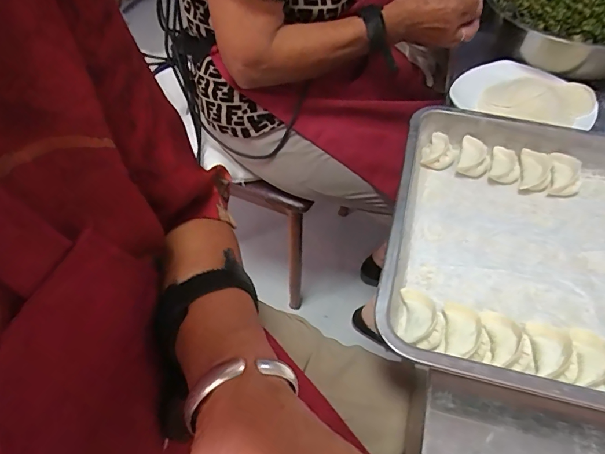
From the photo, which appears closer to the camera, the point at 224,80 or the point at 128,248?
the point at 128,248

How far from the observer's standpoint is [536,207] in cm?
49.7

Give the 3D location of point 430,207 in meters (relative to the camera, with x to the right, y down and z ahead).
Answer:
(0.147, -0.022, 0.480)

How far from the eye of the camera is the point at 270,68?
1.791ft

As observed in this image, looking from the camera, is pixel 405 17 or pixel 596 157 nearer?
pixel 596 157

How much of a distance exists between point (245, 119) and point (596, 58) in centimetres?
52.4

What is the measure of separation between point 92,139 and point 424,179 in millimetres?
403

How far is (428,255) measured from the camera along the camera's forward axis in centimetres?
44.0

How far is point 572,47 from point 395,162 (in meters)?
0.306

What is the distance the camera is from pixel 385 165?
0.664m

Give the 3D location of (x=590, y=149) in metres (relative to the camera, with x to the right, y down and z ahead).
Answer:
(0.377, -0.101, 0.548)

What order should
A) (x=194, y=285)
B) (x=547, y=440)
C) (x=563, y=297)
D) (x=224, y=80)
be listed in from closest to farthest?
(x=194, y=285) < (x=547, y=440) < (x=563, y=297) < (x=224, y=80)

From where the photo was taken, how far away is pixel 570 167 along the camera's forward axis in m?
0.501

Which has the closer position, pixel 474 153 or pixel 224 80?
pixel 474 153

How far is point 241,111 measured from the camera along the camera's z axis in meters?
0.634

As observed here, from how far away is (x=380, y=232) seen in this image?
46.04 inches

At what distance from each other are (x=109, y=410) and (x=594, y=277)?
17.97 inches

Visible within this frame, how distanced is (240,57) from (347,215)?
0.769 metres

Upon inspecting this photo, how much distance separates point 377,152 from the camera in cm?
66.7

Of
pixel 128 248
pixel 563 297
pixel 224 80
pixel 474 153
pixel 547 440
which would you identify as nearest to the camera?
pixel 128 248

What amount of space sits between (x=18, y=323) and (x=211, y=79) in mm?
533

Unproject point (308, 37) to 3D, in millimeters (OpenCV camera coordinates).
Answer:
(8, -264, 583)

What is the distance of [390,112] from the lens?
70.2cm
